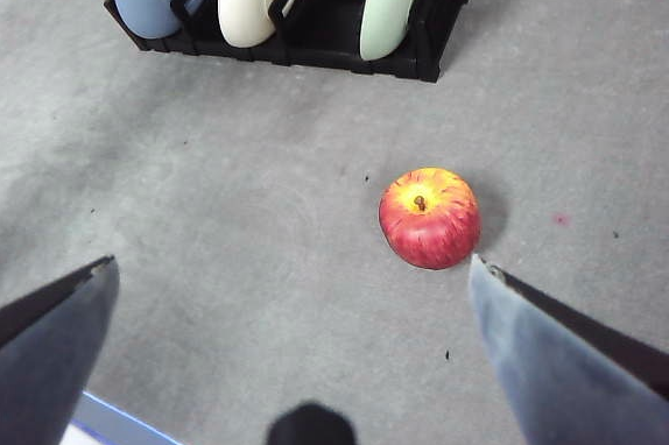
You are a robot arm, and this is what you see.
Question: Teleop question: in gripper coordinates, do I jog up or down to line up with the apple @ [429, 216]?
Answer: down

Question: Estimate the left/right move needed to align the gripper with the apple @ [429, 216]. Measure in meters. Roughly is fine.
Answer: right: 0.09 m

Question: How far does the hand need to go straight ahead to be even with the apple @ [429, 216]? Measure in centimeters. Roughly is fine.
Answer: 22 cm

